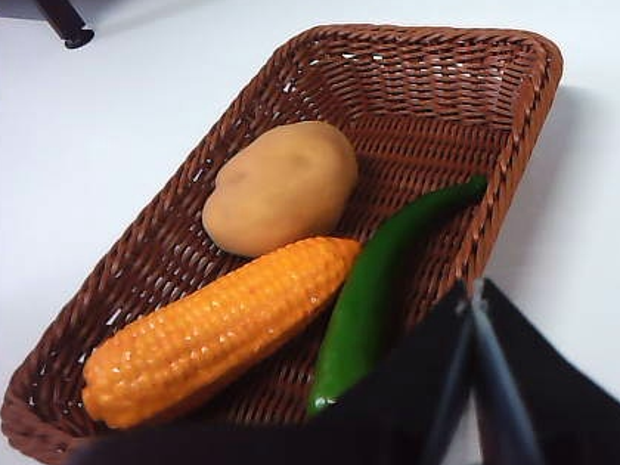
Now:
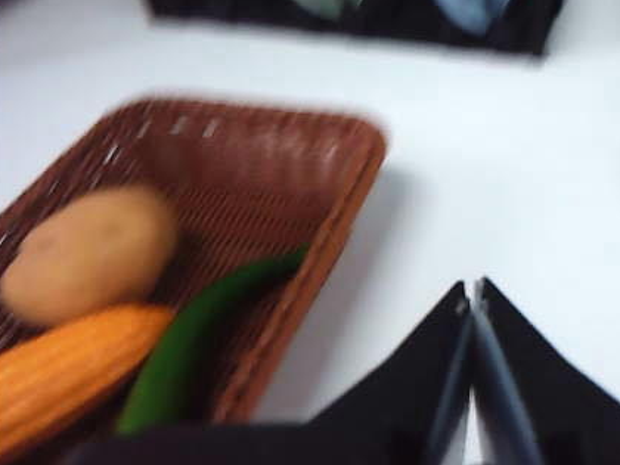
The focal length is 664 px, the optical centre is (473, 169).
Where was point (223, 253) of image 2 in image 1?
[401, 181]
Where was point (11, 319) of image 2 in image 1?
[214, 248]
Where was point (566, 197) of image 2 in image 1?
out of view
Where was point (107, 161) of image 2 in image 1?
[284, 93]
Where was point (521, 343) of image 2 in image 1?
on the gripper
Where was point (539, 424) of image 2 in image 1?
on the gripper
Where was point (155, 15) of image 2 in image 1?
out of view
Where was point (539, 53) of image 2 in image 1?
out of view
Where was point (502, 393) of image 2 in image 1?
on the gripper
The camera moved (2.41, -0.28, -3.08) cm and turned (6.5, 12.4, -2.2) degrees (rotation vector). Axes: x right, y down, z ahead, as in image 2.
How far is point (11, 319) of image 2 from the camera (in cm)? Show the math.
In image 1: (214, 248)
Lens distortion: small
Without the rotation = (214, 248) rotated by (-6.5, -12.4, 2.2) degrees = (17, 326)
Shift in y = 326 - 319 = 7 px, too small to triangulate
Depth ≈ 36.0 cm
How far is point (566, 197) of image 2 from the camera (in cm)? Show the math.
In image 1: out of view, so can't triangulate
Depth ≈ 46.3 cm
